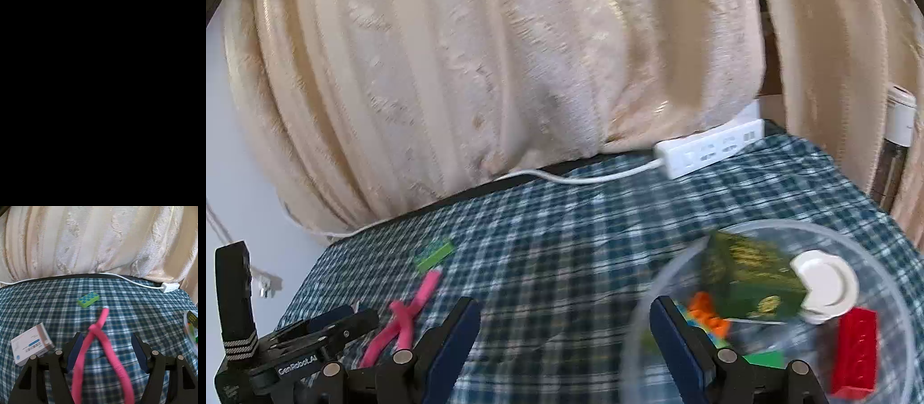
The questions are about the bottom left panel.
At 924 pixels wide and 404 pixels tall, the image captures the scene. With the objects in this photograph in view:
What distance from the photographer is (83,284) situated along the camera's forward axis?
1.129 feet

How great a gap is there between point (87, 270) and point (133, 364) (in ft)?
1.268

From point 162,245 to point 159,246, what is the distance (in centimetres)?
3.9

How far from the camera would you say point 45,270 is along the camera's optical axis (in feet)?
1.186

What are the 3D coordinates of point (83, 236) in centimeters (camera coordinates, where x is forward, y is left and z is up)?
(28.9, 6.8, 26.3)

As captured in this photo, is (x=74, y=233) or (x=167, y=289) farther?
(x=167, y=289)

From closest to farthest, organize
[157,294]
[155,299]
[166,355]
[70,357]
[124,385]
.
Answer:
[70,357] < [124,385] < [166,355] < [155,299] < [157,294]

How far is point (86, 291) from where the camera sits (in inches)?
12.31

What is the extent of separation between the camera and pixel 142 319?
0.238 m

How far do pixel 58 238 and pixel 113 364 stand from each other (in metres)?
0.419

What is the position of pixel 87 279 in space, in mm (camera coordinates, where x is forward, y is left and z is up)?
(376, 47, 104)

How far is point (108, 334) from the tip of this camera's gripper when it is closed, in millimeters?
74

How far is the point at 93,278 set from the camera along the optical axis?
1.275ft

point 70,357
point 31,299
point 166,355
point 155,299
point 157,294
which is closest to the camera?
point 70,357

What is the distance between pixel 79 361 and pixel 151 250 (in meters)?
0.397

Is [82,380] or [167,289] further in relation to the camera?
[167,289]

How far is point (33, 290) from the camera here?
30.4cm

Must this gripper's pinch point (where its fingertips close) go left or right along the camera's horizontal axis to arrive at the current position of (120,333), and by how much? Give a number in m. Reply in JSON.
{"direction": "right", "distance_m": 0.039}

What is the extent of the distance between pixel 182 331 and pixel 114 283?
31.3cm

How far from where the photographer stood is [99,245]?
0.315m

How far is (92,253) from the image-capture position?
0.339 meters

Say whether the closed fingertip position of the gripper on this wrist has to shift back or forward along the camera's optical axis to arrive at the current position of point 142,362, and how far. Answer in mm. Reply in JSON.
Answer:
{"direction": "back", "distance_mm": 62}

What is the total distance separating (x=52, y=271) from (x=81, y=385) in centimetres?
42.9

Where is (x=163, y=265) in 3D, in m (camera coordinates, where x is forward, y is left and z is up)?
(0.377, -0.332, 0.214)

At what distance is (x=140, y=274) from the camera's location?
0.379 meters

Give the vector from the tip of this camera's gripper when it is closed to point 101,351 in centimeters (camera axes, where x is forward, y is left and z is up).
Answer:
(3.8, 0.7, -5.0)
